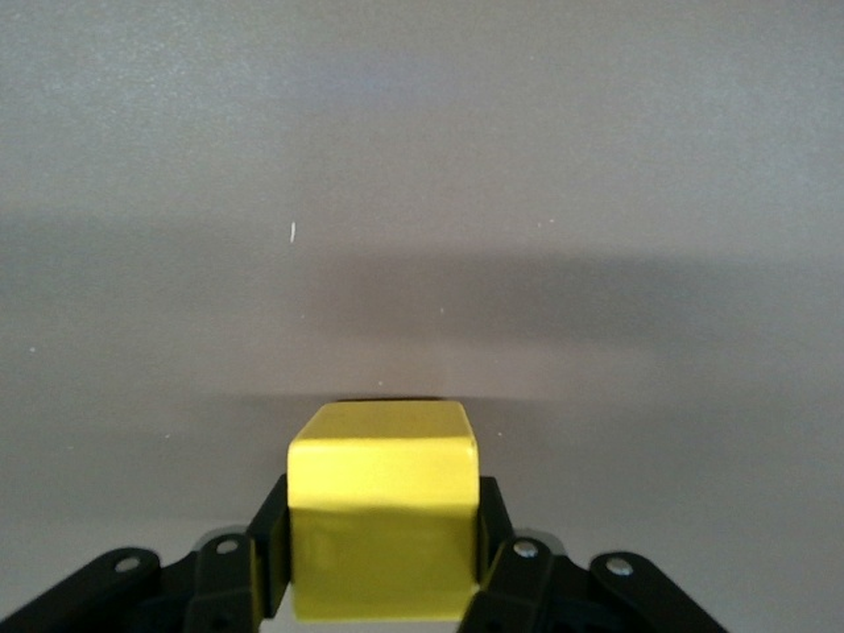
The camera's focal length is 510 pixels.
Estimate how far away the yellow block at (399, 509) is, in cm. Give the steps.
Actual size ≈ 4.9 cm
Edges: (289, 511), (478, 509)
Size in the image = sqrt((478 - 289)^2 + (511 - 509)^2) = 189 px
Depth = focal length * actual size / size in the image = 510 * 4.9 / 189 = 13.2 cm
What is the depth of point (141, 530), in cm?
19.0
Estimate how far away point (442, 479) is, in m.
0.132
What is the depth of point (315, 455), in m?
0.130
